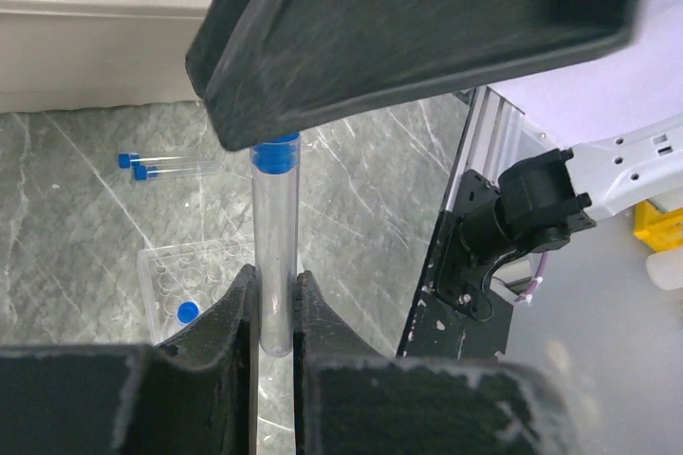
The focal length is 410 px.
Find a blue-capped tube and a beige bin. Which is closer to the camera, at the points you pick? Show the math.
Blue-capped tube: at (274, 155), depth ≈ 9.7 cm
Beige bin: at (25, 56), depth ≈ 28.1 cm
Comparison: 9.7 < 28.1
Answer: blue-capped tube
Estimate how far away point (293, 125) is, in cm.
7.7
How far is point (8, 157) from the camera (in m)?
0.335
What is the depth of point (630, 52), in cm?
53.3
